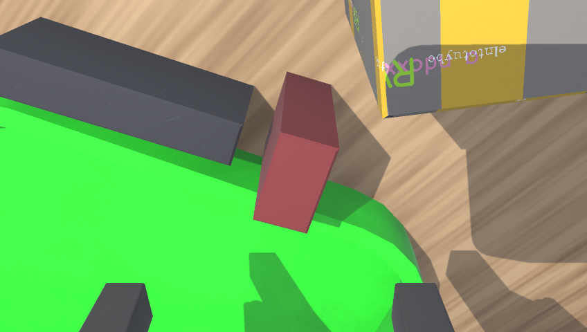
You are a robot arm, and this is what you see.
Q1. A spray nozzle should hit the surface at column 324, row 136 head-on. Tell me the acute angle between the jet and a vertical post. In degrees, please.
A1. 90

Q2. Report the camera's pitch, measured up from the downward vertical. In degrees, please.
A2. 28

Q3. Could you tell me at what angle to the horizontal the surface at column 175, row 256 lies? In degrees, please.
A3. 0

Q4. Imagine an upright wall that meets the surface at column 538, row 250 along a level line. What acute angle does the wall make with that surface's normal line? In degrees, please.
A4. 0

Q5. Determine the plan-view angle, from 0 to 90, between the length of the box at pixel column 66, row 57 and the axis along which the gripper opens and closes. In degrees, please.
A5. 20

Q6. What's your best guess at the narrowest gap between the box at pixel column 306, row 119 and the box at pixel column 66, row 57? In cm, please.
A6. 1

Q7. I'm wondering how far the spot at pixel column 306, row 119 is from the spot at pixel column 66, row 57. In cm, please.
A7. 7

